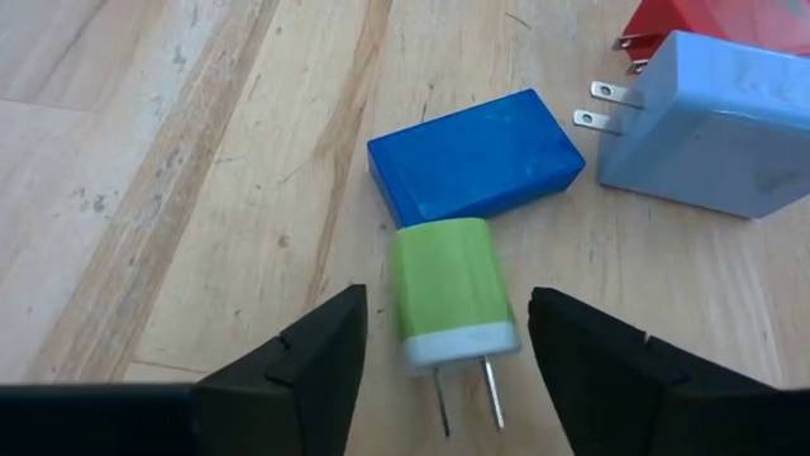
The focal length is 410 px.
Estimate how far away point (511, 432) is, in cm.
11.0
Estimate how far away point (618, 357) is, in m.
0.07
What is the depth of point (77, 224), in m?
0.13
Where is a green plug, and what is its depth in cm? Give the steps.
Pixel: (451, 290)
Opposite edges: (400, 336), (512, 317)
Span in the image = √((512 − 400)² + (336 − 317)²) = 114 px
Physical span ≈ 2.7 cm
Depth = focal length × physical span ÷ span in the image = 410 × 2.7 ÷ 114 = 9.7 cm
